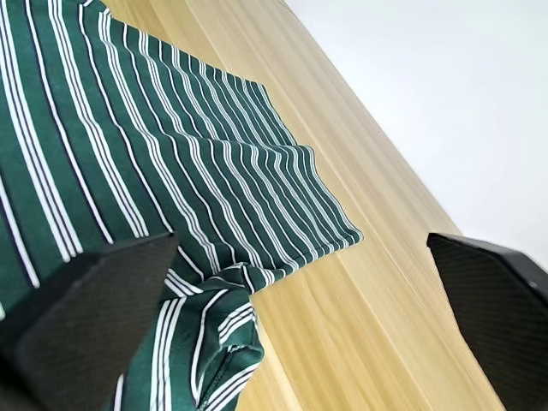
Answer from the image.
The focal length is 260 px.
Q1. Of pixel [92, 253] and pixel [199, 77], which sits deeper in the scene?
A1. I'd go with pixel [199, 77].

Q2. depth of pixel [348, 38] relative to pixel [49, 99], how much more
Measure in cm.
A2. That's about 53.4 cm.

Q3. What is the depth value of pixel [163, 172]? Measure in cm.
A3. It's about 21.1 cm away.

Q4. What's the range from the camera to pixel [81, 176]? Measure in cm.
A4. It's roughly 17.0 cm from the lens.

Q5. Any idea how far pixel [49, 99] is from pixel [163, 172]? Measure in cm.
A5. It's about 8.9 cm.

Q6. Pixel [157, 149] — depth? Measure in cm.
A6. Pixel [157, 149] sits about 21.7 cm away.

